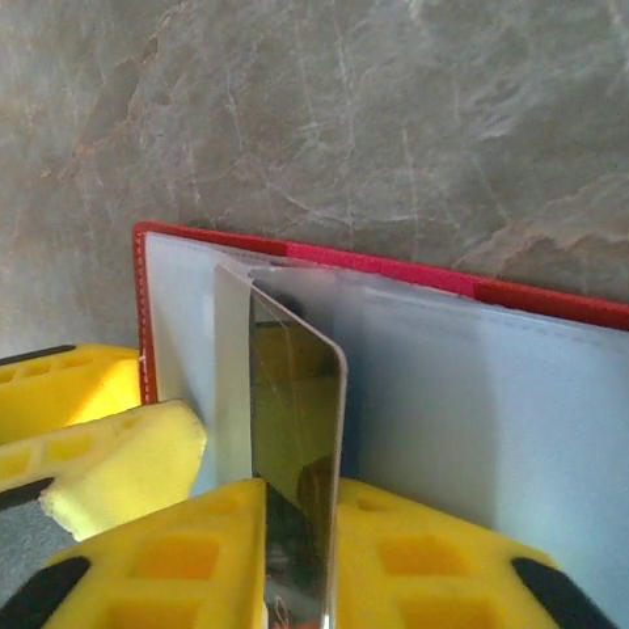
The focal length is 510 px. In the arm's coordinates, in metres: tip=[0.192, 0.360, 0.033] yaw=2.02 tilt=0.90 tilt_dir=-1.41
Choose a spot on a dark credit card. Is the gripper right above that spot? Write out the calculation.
Dark credit card: pixel (292, 395)
Going straight down, the gripper lands at: (299, 502)
Offset right in the image ≈ -0.002 m
Offset up in the image ≈ 0.021 m
Image right, in the arm's axes = (cos(yaw), sin(yaw)) = (cos(2.02), sin(2.02)) = (-0.434, 0.901)
Image up, in the arm's axes = (-sin(yaw), cos(yaw)) = (-0.901, -0.434)
Move = offset right · image right + offset up · image up = -0.002 · (-0.434, 0.901) + 0.021 · (-0.901, -0.434) = (-0.018, -0.011) m
New position = tip + move = (0.192, 0.360) + (-0.018, -0.011) = (0.174, 0.349) m
Length of the move = √((-0.018)² + (-0.011)²) = 0.021 m
Lined up (within 0.02 m)? 0.021 ≥ 0.02, so no
